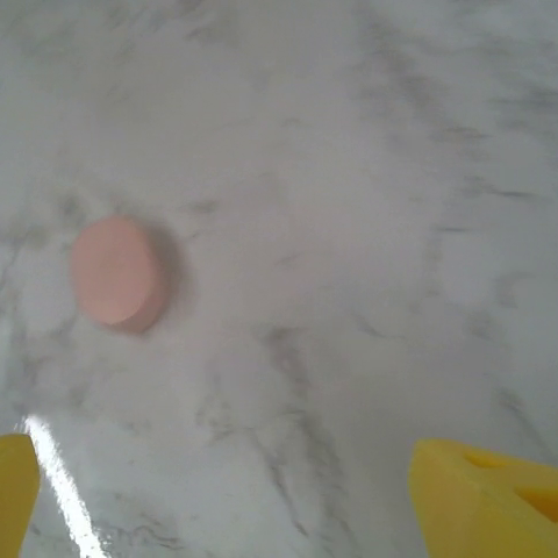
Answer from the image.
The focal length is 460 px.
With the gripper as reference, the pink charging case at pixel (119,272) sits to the left.
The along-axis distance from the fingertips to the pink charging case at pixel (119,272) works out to 5.2 inches.
